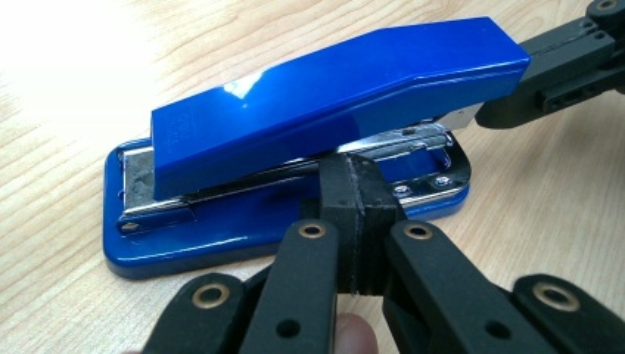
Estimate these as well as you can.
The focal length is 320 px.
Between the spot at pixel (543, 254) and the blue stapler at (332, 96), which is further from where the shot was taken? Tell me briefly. The spot at pixel (543, 254) is further.
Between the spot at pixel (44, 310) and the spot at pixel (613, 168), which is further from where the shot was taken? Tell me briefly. The spot at pixel (613, 168) is further.
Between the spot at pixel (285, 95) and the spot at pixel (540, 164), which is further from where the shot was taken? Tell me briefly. The spot at pixel (540, 164) is further.
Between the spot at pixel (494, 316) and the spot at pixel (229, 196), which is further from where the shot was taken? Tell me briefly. The spot at pixel (229, 196) is further.
